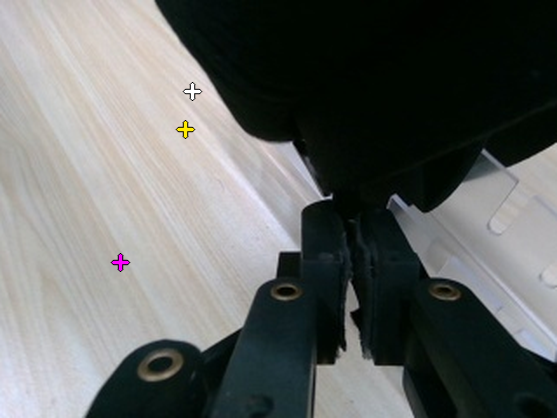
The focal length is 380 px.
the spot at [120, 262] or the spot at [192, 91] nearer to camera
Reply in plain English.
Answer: Depth-wise, of the spot at [120, 262] and the spot at [192, 91], the nearer is the spot at [120, 262].
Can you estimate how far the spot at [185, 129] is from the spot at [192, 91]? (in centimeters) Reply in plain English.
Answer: A string stretched from the spot at [192, 91] to the spot at [185, 129] would measure 4 centimeters.
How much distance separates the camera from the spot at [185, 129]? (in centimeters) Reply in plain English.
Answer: The spot at [185, 129] appears at a camera distance of 28 centimeters.
